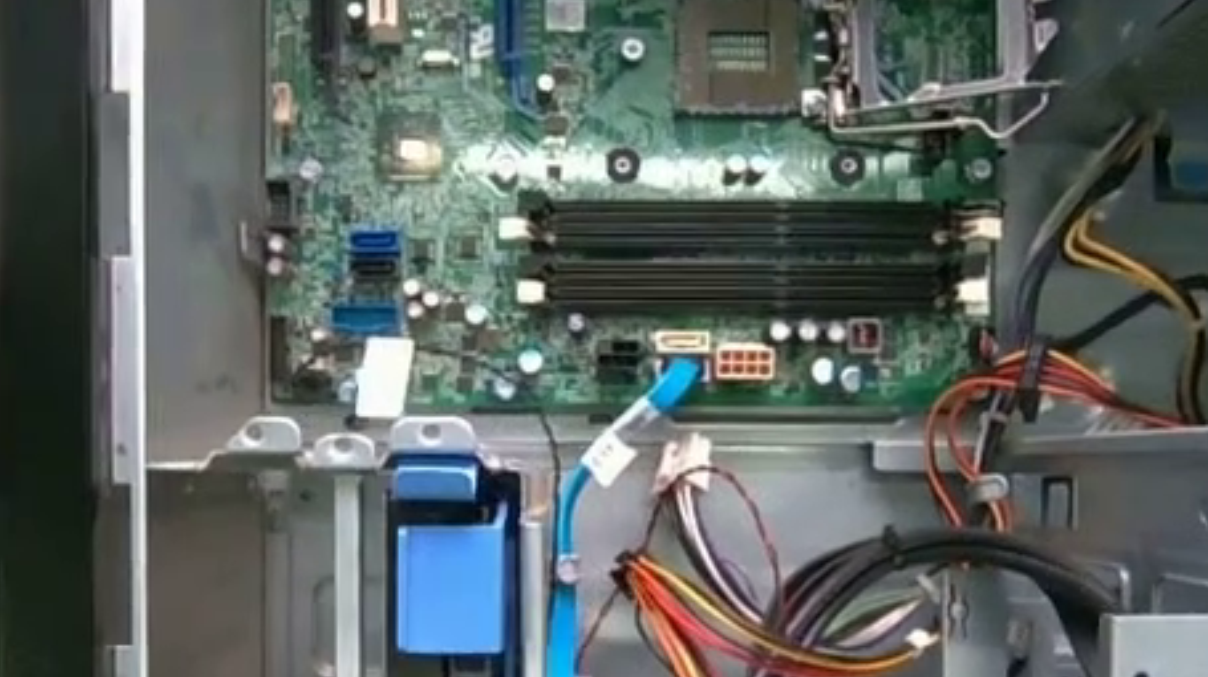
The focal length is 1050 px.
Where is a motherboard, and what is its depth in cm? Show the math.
Pixel: (625, 104)
Endpoints: (269, 127), (1007, 127)
Size in pixels = 1007 - 269 = 738 px
Real size ≈ 24.2 cm
Depth = focal length · real size / size in pixels = 1050 · 24.2 / 738 = 34.4 cm
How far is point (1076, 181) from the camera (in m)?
0.340
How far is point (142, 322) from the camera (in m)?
0.204
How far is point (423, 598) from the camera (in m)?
0.213
